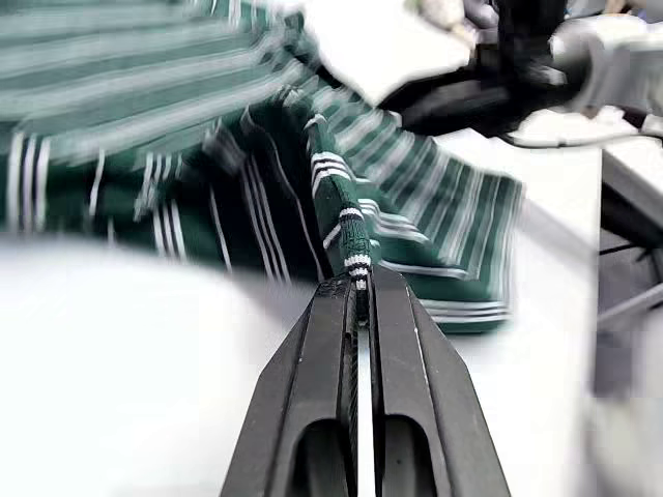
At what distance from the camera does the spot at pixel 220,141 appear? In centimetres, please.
17.7

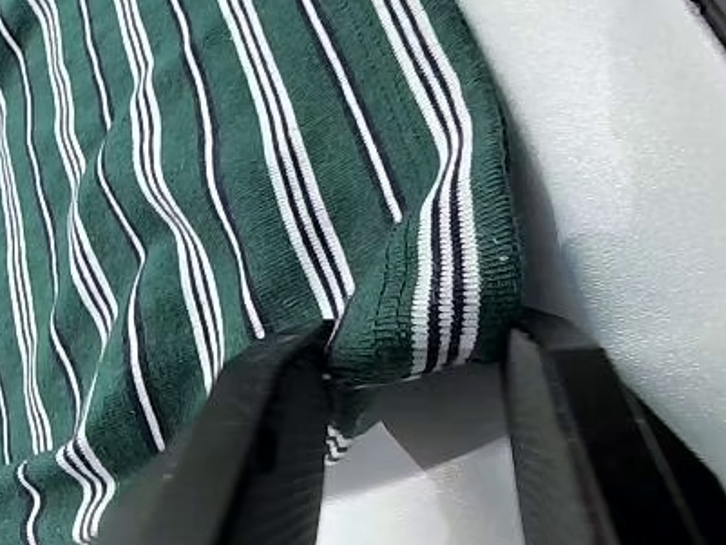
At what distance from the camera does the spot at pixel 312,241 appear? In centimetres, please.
11.7

